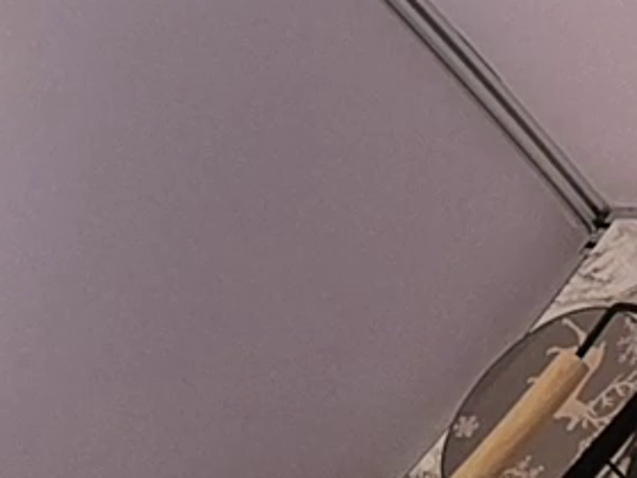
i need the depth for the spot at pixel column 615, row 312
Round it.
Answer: Approx. 0.65 meters.
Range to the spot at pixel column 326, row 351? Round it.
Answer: Approx. 0.83 meters.
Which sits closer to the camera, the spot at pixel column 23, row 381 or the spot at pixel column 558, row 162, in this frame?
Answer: The spot at pixel column 23, row 381.
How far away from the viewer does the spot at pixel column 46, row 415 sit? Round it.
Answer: Approx. 0.75 meters.
